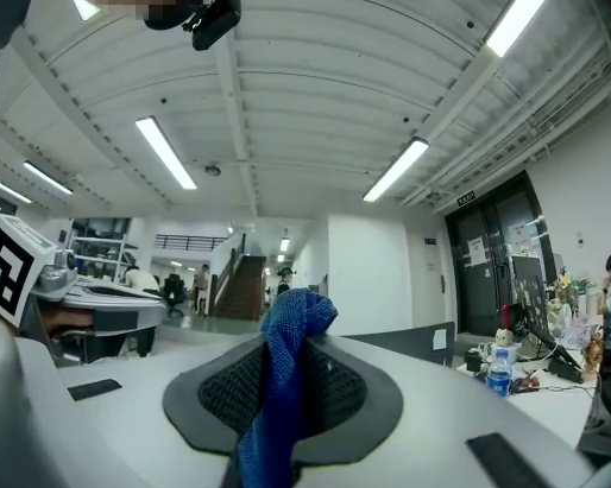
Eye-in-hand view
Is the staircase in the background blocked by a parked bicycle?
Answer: No, it is not.
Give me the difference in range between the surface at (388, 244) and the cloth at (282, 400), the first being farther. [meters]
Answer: 2.78 m.
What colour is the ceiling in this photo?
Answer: The ceiling is white.
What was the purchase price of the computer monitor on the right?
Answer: The photo cannot show its price.
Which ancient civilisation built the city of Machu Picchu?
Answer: Machu Picchu was built by the Inca civilisation.
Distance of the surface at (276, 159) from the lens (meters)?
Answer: 2.28 m.
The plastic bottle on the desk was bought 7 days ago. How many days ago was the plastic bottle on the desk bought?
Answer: 7 days ago.
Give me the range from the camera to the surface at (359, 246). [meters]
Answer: 2.74 m.
